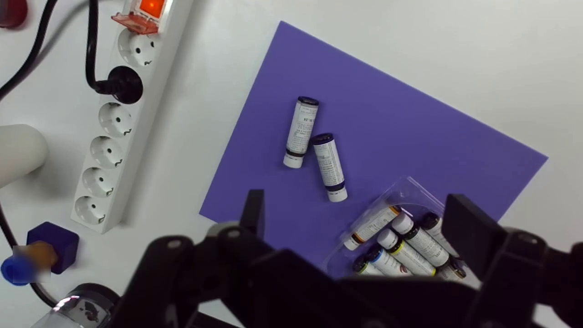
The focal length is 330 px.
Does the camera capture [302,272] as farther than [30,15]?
No

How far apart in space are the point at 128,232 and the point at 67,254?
8.9 cm

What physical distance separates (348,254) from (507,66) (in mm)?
275

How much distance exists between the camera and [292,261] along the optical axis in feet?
0.307

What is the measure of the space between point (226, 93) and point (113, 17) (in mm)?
129

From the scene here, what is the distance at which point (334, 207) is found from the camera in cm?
41.2

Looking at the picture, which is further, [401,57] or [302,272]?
[401,57]

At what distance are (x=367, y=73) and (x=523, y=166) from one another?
20.2cm

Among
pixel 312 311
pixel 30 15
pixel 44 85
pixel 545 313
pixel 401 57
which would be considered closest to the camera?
pixel 312 311

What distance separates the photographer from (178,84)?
38.6 centimetres

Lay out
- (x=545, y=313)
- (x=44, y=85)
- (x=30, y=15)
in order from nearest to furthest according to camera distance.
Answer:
(x=30, y=15) → (x=44, y=85) → (x=545, y=313)

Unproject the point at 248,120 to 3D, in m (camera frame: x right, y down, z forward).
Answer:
(-0.053, -0.053, 0.390)

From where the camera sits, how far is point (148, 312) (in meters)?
0.080

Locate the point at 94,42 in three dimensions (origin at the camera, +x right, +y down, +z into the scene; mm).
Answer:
(-169, -104, 283)

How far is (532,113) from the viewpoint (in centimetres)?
35.2

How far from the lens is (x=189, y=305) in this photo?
0.364ft

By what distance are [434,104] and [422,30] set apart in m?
0.077

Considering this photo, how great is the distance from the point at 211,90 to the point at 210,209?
5.99 inches

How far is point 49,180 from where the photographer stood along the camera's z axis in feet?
1.471

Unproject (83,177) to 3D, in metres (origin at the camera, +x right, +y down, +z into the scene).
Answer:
(-0.249, 0.014, 0.396)

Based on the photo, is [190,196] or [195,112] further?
[190,196]

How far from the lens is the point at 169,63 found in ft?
1.222

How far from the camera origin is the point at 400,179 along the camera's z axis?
1.282ft
